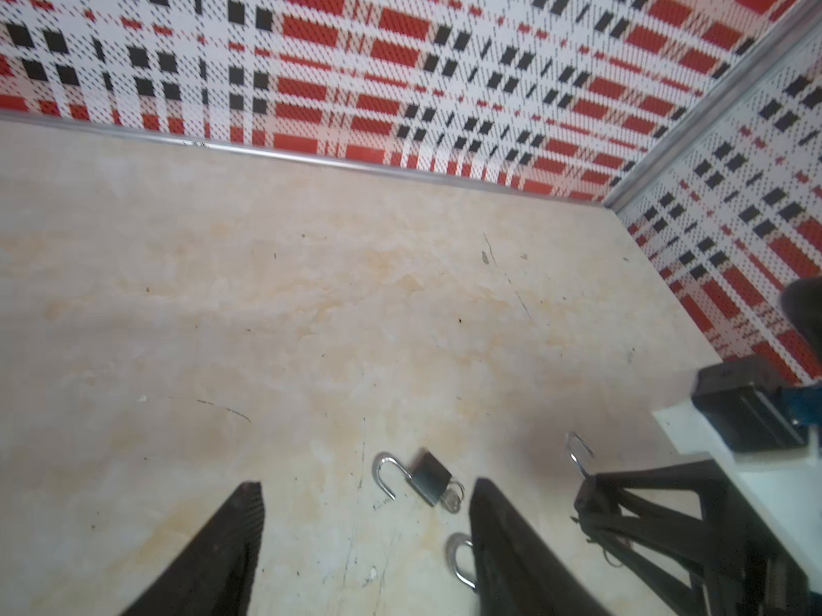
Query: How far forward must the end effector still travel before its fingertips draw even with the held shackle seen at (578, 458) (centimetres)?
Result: Roughly 19.8 centimetres
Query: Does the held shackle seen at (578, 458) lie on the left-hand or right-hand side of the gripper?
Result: Right
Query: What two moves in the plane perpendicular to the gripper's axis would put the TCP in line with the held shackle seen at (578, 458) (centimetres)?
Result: 23.0 centimetres to the right and 21.5 centimetres down
